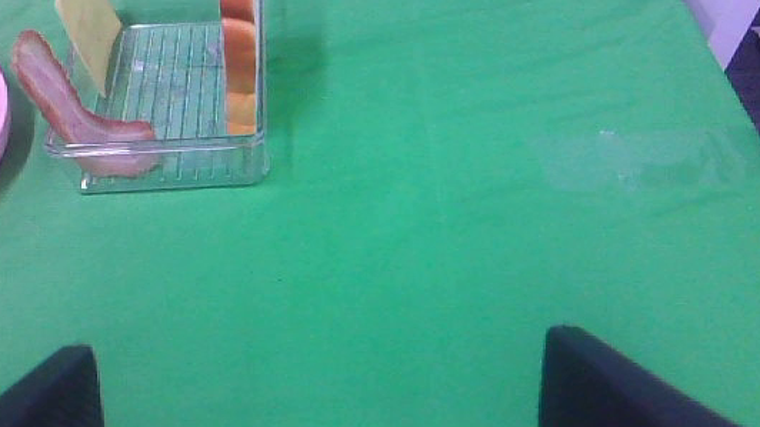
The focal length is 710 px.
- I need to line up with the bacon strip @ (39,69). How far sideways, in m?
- Left: 0.154 m
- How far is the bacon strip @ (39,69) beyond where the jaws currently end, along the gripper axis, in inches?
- 12.9 in
